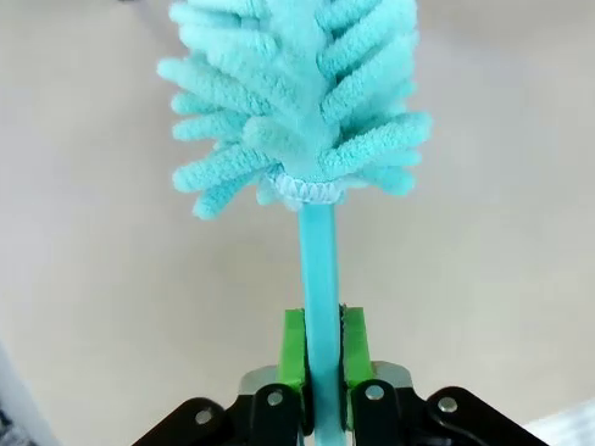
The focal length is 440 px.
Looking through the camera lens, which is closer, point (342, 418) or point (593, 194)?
point (342, 418)

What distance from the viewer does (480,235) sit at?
277 mm

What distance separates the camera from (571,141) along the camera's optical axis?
0.843 ft

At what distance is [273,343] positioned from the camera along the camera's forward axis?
301 millimetres

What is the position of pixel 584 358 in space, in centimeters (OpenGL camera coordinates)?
(24.0, -11.5, -30.6)

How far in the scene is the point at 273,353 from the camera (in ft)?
0.998

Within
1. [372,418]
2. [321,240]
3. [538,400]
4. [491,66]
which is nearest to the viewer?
[372,418]

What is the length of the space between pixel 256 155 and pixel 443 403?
0.077m

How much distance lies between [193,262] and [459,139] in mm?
188

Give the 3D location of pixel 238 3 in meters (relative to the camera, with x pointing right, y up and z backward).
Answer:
(-0.015, 0.053, -0.098)

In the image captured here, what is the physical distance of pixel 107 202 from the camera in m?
0.276

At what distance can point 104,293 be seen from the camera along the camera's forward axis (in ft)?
0.965

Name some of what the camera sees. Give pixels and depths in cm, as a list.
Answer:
- turquoise chenille duster (294, 66): 9.8 cm

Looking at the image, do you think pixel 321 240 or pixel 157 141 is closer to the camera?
pixel 321 240

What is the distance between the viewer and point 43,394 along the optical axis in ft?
1.062

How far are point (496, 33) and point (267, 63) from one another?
210 mm

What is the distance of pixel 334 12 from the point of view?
9.9 cm

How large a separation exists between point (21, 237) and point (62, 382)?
12.6cm
